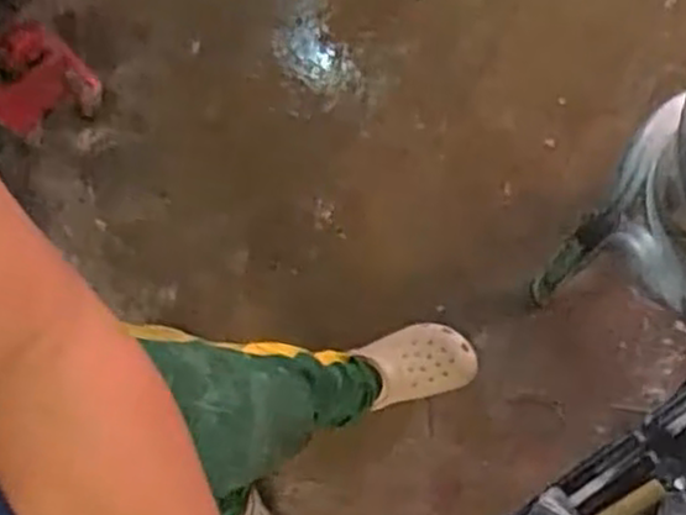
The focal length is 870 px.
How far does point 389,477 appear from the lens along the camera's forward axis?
1.439m

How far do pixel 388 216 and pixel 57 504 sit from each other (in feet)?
4.019

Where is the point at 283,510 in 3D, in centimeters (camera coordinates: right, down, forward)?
(-9.9, 42.3, 144.3)

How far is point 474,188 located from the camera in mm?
1597

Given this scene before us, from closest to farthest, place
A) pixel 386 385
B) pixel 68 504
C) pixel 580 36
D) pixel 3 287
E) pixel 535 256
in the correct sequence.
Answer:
1. pixel 3 287
2. pixel 68 504
3. pixel 386 385
4. pixel 535 256
5. pixel 580 36

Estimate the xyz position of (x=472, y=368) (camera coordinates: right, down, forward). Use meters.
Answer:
(0.209, 0.179, 1.387)

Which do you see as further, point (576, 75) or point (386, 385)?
point (576, 75)

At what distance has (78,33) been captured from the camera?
1710 millimetres

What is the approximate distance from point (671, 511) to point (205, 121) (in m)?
1.225

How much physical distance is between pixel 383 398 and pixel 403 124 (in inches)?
21.01

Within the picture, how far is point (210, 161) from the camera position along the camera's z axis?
164.0 cm

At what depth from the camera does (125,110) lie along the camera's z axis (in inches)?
65.42

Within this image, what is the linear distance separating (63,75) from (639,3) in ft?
3.467

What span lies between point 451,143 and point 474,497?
2.095 ft

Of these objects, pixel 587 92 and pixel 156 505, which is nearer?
pixel 156 505

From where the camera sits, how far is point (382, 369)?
1358 millimetres

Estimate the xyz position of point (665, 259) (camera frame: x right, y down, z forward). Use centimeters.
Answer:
(39.8, 0.2, 105.0)

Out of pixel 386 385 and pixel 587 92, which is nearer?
pixel 386 385

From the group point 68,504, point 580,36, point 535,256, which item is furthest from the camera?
point 580,36

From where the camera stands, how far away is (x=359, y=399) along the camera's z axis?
4.360ft

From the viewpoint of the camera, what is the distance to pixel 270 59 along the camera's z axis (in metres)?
1.669

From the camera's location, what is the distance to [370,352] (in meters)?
1.373

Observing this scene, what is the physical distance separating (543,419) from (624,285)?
0.918 feet
